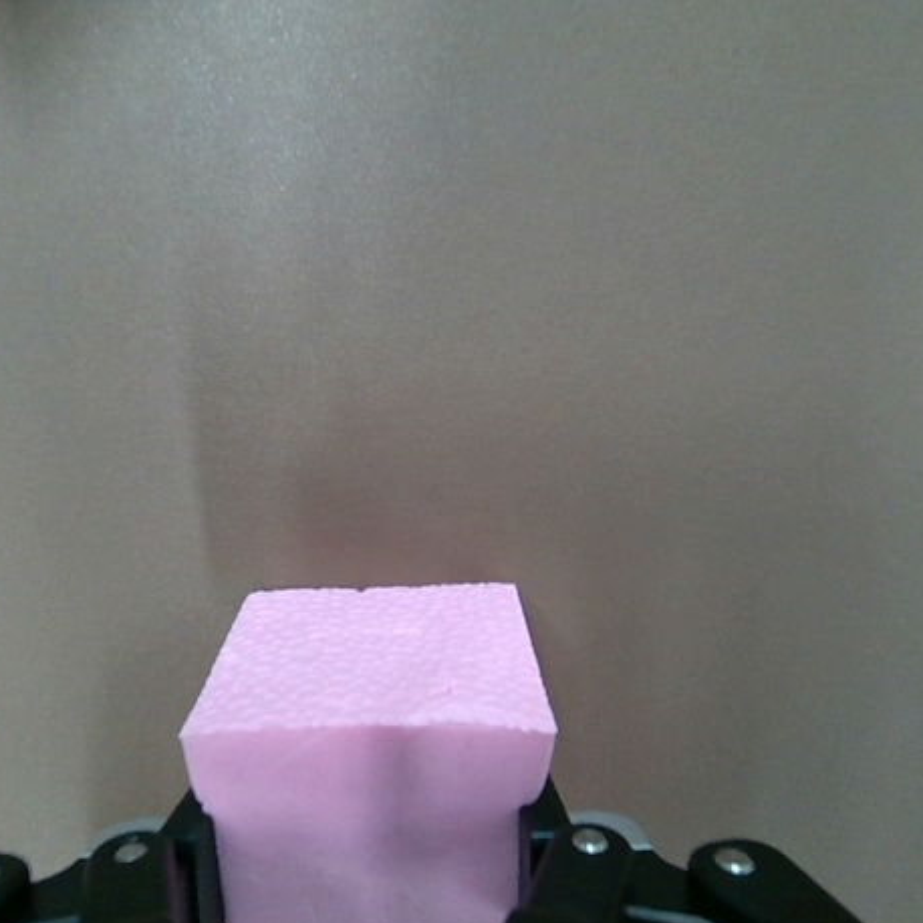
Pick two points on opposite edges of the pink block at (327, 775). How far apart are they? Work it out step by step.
True size ≈ 5.6 cm
Edges: (190, 775), (545, 775)
Size in the image = 545 − 190 = 355 px
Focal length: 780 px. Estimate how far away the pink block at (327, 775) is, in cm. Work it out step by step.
Depth = focal length × true size / size in the image = 780 × 5.6 / 355 = 12.3 cm
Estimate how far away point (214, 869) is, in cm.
12.9
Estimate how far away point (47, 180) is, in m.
0.160
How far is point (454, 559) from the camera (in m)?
0.177
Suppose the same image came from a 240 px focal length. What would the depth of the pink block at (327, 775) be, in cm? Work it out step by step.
Depth = focal length × true size / size in the image = 240 × 5.6 / 355 = 3.8 cm
